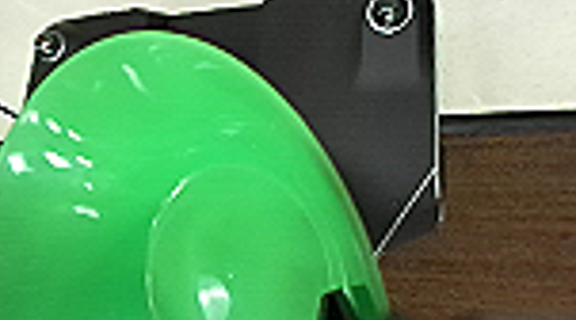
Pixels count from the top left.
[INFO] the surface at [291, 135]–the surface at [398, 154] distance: 27.6 centimeters.
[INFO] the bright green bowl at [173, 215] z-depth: 19.0 centimeters.
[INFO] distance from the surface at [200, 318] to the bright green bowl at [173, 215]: 5.5 centimeters.
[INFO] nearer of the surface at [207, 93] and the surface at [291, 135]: The surface at [291, 135].
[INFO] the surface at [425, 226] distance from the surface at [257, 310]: 25.8 centimeters.
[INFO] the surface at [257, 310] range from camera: 17.1 centimeters.
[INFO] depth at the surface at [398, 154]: 38.3 centimeters.
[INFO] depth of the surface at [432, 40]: 39.9 centimeters.
